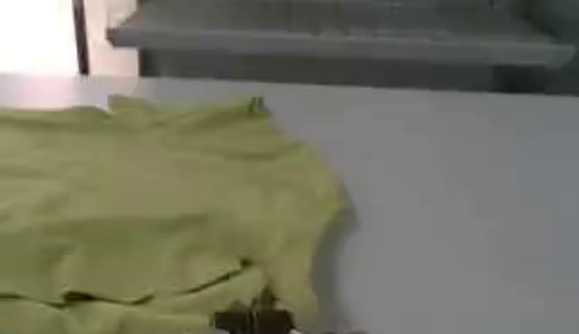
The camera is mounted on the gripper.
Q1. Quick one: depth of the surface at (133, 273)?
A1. ~12.7 inches

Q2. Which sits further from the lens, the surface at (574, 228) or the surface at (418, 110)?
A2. the surface at (418, 110)

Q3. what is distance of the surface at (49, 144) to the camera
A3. ~18.9 inches

